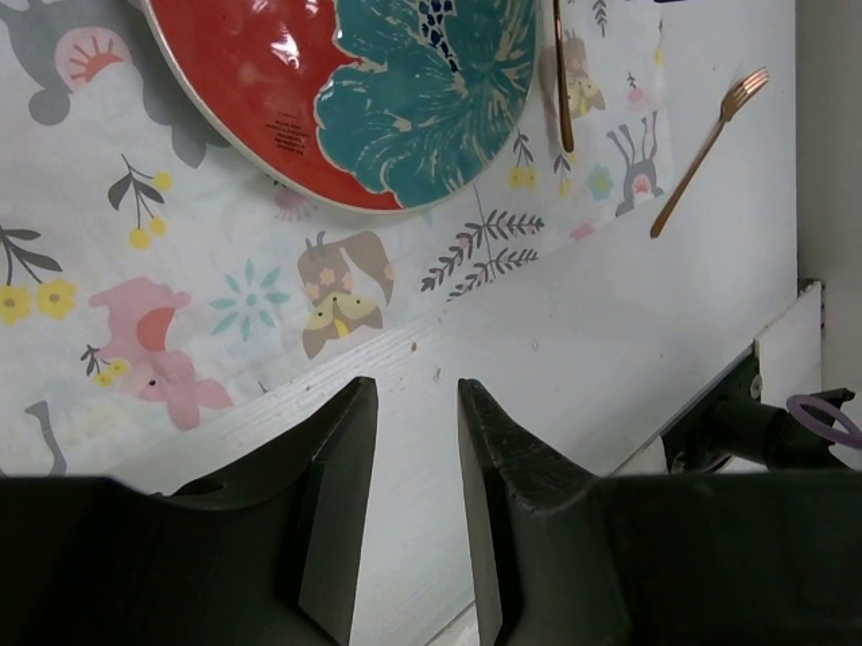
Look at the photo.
The handle located at (663, 218) is positioned to the gripper's right.
The horizontal offset in the image from the tool tip to the plate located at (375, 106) is 1.0 inches to the left.
The fingertips would come level with the handle located at (663, 218) after a forward move of 11.2 inches.
The plate appears at a camera distance of 10.6 inches.
